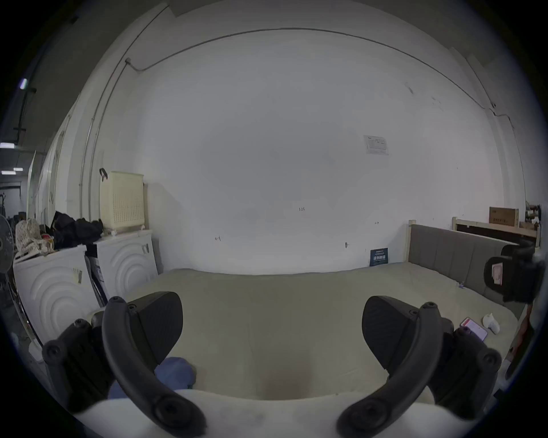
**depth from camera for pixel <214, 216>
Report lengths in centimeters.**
I'd estimate 117.4 centimeters.

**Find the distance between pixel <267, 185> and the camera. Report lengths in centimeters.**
113.6 centimeters from the camera.

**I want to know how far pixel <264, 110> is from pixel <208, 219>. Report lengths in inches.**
Best guess: 37.8 inches.

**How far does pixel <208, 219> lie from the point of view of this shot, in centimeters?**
The camera is 117.9 centimeters from pixel <208, 219>.

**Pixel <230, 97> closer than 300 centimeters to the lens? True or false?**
true

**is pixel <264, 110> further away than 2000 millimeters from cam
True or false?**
false

